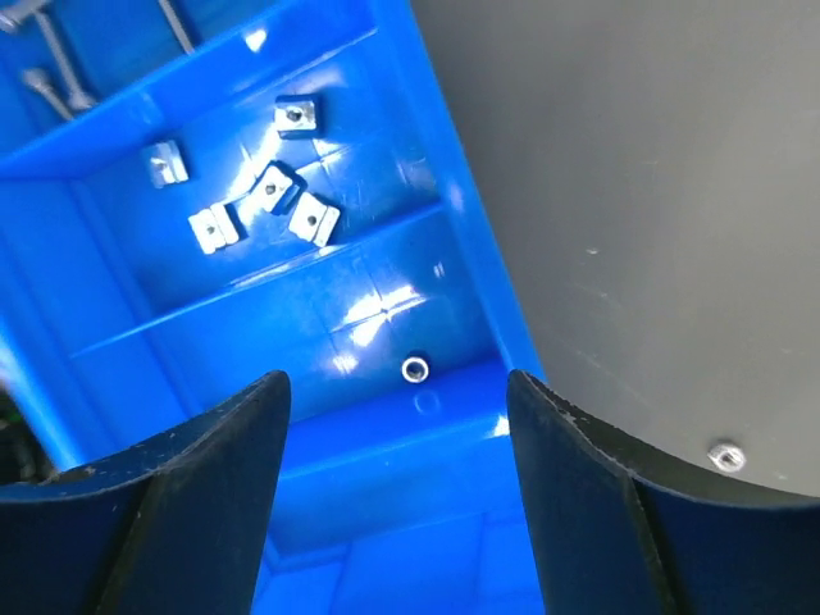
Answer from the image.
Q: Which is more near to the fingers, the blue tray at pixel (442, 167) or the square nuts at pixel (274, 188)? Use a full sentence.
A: Among the blue tray at pixel (442, 167) and the square nuts at pixel (274, 188), the end effector's fingertips are closer to the blue tray.
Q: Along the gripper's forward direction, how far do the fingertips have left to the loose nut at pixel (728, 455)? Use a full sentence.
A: In the gripper's forward direction, the gap from the tips to the loose nut at pixel (728, 455) measures 2.3 centimetres.
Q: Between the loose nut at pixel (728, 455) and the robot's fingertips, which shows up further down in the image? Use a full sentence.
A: In the image, the loose nut at pixel (728, 455) appears further down.
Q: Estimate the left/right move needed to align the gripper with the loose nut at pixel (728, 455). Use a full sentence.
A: For the fingers to line up with the loose nut at pixel (728, 455), the hand should shift 16.2 centimetres right.
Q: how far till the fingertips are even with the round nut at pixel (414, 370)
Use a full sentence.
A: Looking down the gripper's axis, the fingertips are behind the round nut at pixel (414, 370) by 6.1 centimetres.
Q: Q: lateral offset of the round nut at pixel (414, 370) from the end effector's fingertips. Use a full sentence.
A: Compared with the fingertips, the round nut at pixel (414, 370) sits off to the side by 0.6 centimetres right.
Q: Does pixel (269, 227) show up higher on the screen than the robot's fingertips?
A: Yes.
